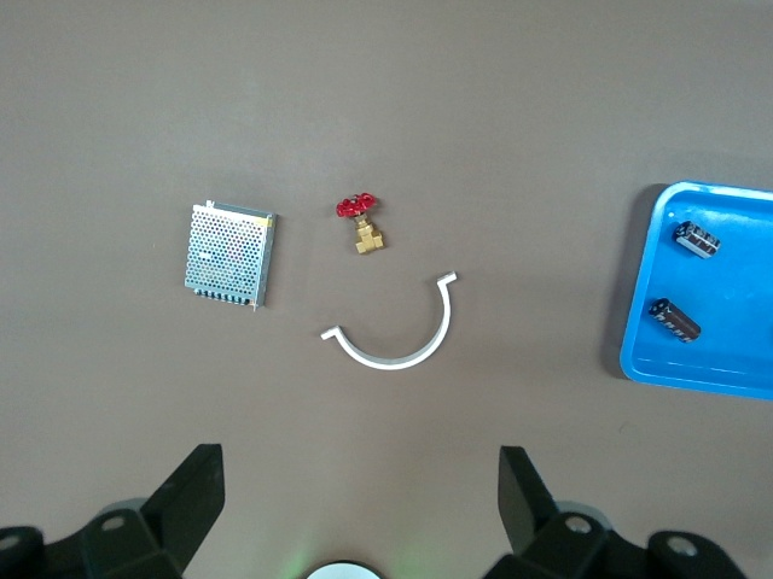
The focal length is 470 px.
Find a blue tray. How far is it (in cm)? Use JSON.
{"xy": [722, 290], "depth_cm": 61.9}
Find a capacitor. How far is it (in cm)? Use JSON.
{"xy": [664, 310], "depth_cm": 60.0}
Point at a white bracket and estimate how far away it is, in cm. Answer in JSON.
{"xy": [414, 358], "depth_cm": 64.0}
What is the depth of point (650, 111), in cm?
58.5
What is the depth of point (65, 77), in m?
0.616
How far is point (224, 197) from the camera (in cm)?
63.3
